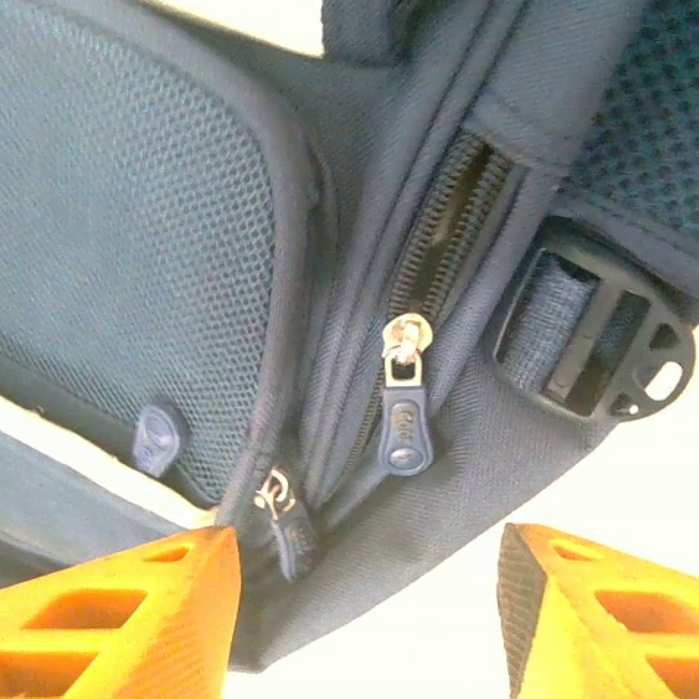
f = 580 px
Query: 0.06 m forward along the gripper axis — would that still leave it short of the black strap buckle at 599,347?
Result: No
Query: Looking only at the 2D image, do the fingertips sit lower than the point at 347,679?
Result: No
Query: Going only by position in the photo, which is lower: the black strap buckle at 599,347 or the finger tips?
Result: The finger tips
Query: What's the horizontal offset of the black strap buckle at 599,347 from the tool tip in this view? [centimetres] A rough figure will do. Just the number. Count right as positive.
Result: 4
